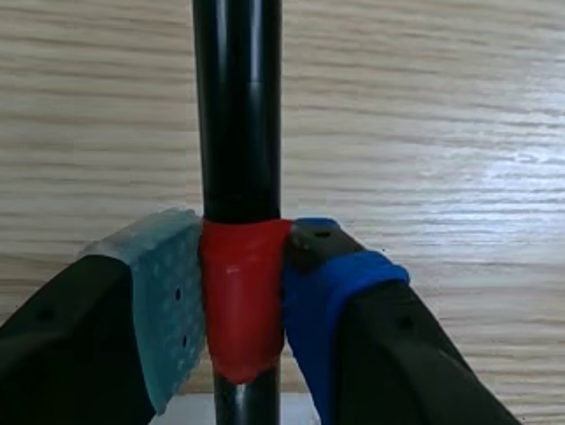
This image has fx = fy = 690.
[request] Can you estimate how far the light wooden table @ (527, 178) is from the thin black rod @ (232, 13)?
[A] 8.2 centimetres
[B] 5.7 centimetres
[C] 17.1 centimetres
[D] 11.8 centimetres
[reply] [D]
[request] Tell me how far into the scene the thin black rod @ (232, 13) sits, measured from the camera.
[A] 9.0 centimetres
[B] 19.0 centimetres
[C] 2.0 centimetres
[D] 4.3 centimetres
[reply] [A]
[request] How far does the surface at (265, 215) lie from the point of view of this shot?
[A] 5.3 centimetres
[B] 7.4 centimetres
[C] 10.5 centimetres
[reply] [C]
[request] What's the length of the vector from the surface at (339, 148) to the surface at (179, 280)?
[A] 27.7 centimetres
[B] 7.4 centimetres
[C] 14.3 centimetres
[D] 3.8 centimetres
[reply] [B]
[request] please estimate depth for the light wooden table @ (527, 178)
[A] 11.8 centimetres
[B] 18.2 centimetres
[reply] [B]
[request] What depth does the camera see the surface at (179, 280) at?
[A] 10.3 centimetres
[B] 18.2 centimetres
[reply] [A]
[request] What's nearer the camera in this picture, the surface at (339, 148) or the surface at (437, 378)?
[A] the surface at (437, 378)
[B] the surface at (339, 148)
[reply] [A]
